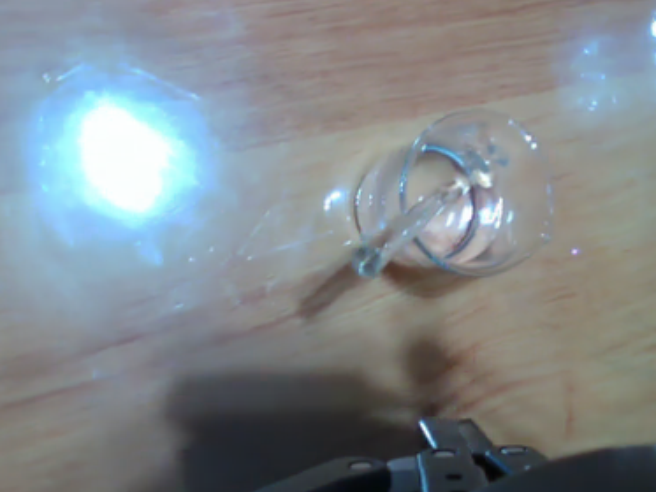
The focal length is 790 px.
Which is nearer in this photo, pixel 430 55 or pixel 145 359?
pixel 145 359

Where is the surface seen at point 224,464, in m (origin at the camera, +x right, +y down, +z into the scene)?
(-0.054, 0.113, 0.408)

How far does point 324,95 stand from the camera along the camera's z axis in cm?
42.3

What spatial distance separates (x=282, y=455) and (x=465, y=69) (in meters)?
0.23

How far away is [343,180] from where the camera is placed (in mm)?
424

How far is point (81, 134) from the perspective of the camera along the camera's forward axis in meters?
0.40

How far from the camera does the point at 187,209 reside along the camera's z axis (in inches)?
16.01

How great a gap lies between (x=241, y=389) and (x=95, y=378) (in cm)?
7.4

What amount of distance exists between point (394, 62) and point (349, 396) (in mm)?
181

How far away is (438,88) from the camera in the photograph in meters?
0.44

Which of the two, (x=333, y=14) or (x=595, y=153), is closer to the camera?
(x=333, y=14)

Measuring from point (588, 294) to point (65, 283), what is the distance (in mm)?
284

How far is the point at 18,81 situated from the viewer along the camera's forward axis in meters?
0.39

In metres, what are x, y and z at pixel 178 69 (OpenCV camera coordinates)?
(-0.076, -0.090, 0.407)

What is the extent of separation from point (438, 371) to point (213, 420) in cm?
12.4

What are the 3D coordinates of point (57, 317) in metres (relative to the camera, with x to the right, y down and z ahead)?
(-0.134, 0.035, 0.392)

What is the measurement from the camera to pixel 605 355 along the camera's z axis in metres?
0.46

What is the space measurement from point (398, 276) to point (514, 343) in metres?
0.08

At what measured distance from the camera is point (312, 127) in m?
0.42

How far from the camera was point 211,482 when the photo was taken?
40.7cm

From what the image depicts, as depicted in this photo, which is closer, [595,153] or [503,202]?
[503,202]
